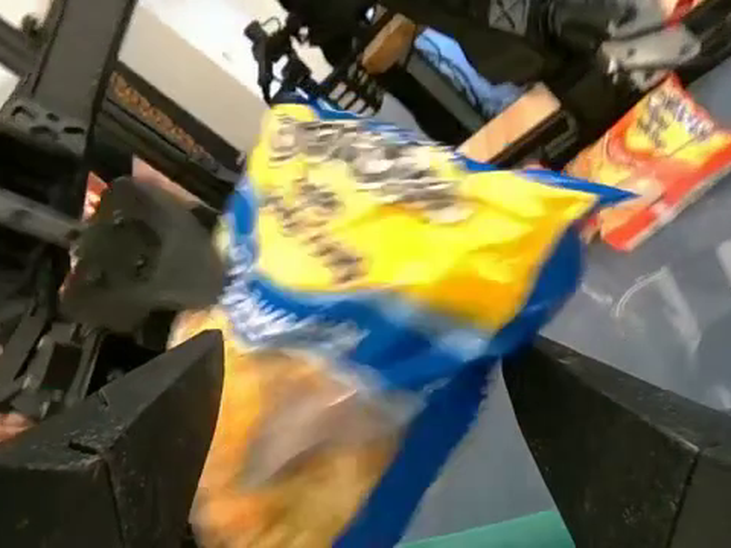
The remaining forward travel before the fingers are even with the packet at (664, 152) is 27.3 cm.
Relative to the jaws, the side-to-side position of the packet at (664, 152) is 23.6 cm right.
